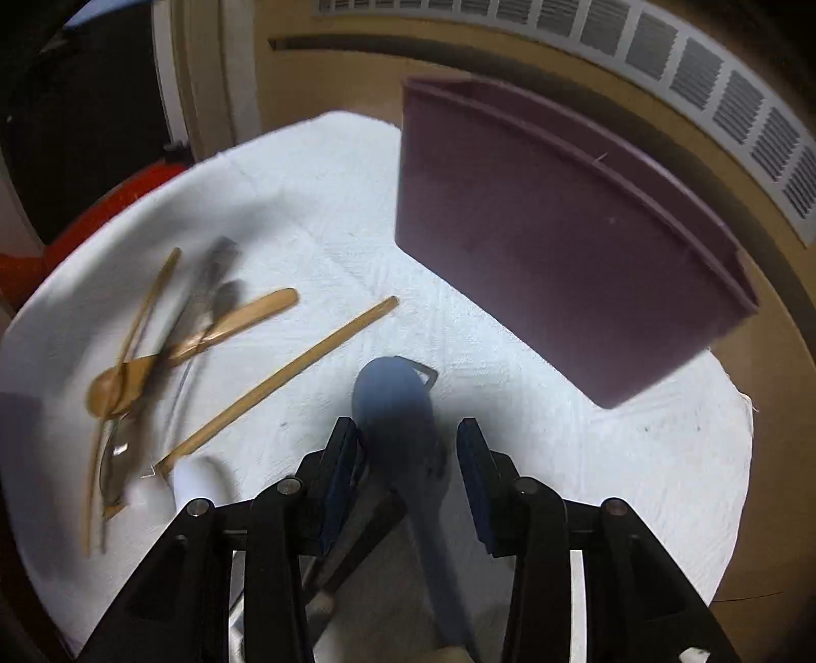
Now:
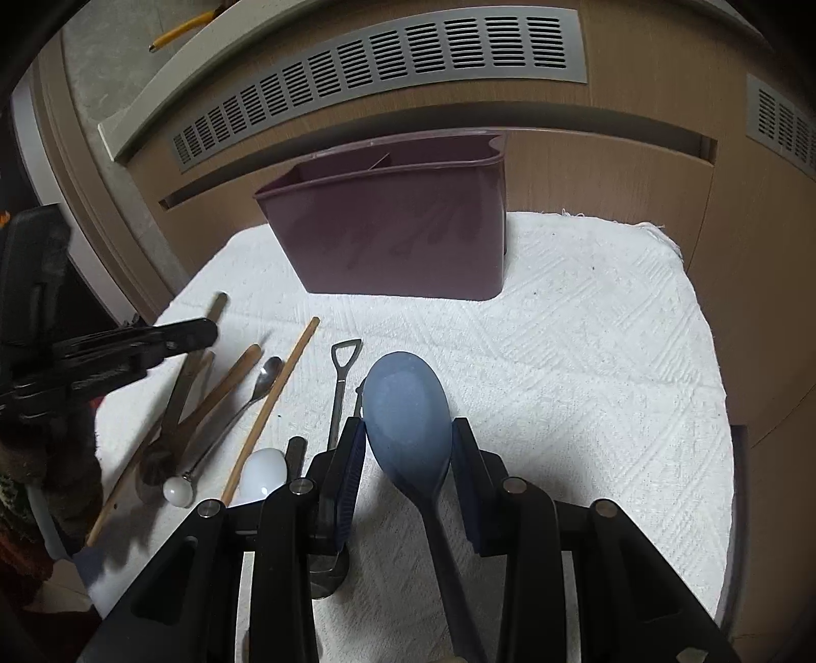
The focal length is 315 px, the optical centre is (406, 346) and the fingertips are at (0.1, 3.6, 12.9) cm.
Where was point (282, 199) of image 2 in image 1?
[433, 106]
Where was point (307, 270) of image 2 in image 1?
[412, 213]
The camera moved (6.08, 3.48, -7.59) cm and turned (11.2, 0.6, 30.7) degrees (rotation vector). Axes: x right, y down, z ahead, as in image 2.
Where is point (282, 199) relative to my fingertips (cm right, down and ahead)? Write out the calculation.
In image 1: (433, 106)
Lens distortion: too large to triangulate
Depth ≈ 19.8 cm
Right of the camera ≈ -9.0 cm
Down from the camera ≈ -10.7 cm
From the fingertips = (right, down, depth) - fingertips = (-9.0, -10.7, 19.8) - (0.1, 3.6, 12.9) = (-9.1, -14.3, 6.9) cm
Between the fingers? no
